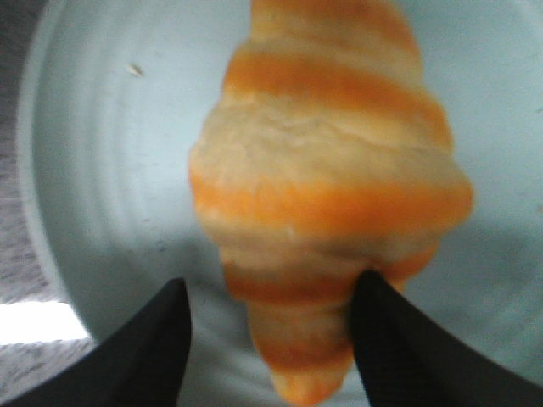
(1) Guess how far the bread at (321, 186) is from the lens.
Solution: 10 centimeters
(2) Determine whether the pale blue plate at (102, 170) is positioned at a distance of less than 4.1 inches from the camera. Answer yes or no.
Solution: No
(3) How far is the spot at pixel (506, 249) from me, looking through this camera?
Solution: 15 centimeters
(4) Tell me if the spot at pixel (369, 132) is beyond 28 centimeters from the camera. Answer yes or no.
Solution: No
